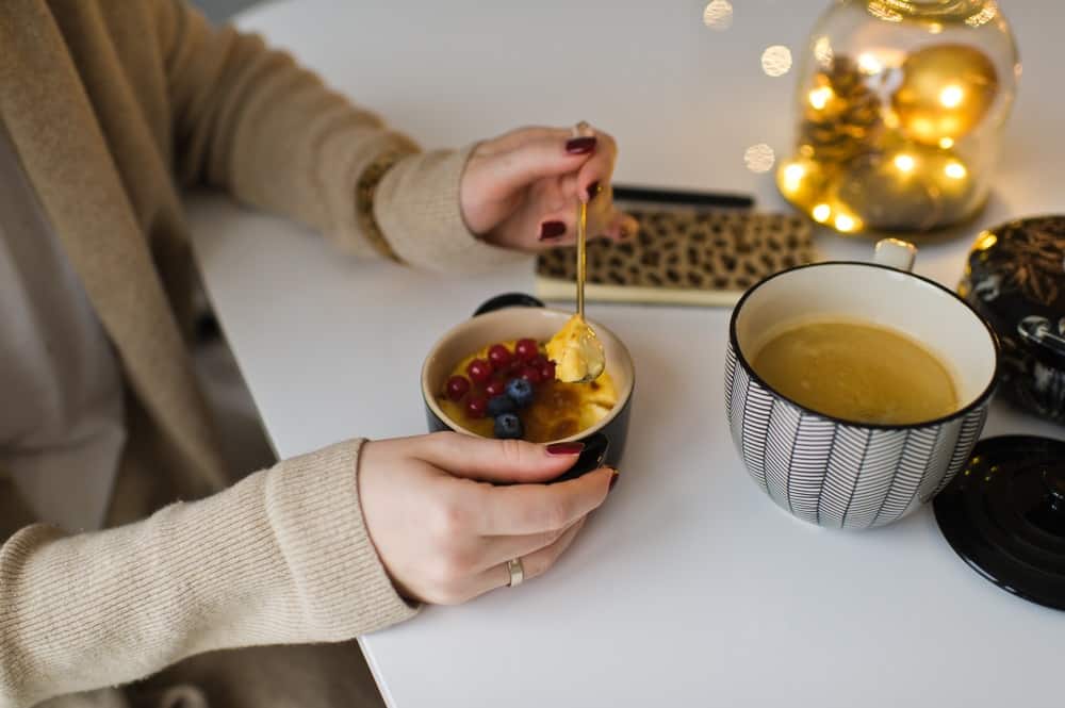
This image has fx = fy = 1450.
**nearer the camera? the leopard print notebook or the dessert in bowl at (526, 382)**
The dessert in bowl

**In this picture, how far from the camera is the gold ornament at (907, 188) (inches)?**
35.1 in

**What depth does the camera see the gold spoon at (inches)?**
28.0 in

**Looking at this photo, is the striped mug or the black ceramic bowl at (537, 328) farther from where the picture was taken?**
The black ceramic bowl

